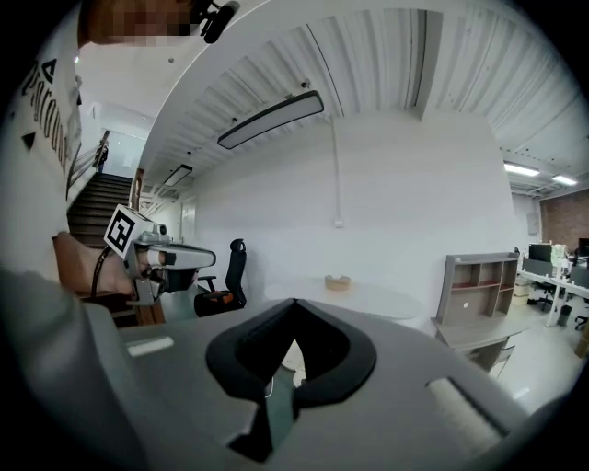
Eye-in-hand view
Can you tell how far pixel 404,200 is from the camera, in m? A rough figure will do. Digits only.
Answer: 1.1
Pixel 335,231 or pixel 245,180, farther from camera?
Answer: pixel 245,180
Which of pixel 220,272 and pixel 351,297 is the camera farther from?
Answer: pixel 220,272
Camera-to-pixel 217,235 range, in m? A rough figure will do. Digits only.
Answer: 2.3
How far does the camera sit from pixel 202,201, in m? A rough figure will do. Digits only.
Answer: 2.7
